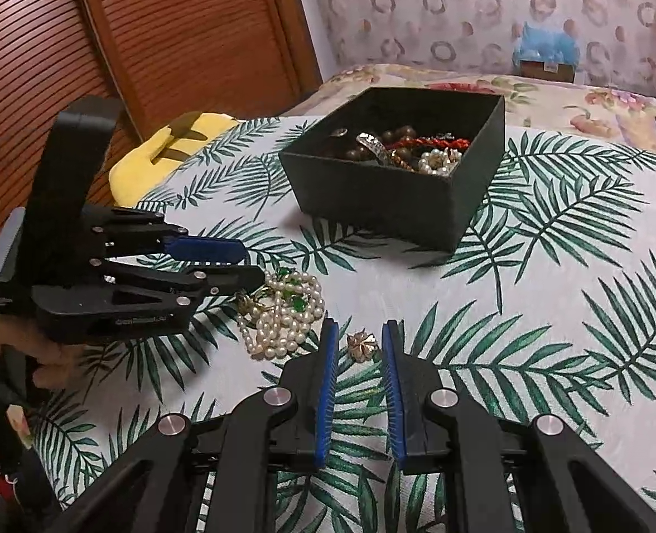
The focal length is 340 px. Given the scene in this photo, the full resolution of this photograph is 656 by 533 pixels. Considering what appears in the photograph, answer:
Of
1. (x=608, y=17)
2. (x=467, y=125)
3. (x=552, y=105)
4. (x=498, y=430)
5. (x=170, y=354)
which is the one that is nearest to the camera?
(x=498, y=430)

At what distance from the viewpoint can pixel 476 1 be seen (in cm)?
134.5

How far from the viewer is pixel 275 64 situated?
1.168 metres

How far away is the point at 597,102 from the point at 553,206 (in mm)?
1066

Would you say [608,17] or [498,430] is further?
[608,17]

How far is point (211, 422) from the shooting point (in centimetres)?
7.7

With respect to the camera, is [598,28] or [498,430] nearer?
[498,430]

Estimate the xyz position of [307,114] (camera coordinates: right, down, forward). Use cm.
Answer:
(-7.6, -49.8, 105.3)

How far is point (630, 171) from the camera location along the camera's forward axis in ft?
0.639

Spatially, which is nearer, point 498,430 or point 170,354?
point 498,430

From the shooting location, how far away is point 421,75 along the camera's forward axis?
1182mm

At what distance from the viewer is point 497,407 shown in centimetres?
13.2

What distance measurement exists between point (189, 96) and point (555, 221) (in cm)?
105.1

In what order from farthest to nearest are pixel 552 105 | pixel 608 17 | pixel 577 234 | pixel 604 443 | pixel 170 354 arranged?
pixel 608 17 → pixel 552 105 → pixel 170 354 → pixel 577 234 → pixel 604 443

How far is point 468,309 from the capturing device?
0.172 m

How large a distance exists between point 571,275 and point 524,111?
959mm

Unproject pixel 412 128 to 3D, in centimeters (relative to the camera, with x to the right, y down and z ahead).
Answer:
(7.0, -11.5, 26.5)

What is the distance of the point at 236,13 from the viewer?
93.3 centimetres

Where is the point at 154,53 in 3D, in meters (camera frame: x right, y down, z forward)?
(-0.516, -0.594, 0.755)

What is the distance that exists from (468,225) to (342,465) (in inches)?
6.44

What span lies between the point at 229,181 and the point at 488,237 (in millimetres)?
269

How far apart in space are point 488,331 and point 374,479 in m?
0.092

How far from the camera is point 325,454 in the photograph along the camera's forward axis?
0.229 feet
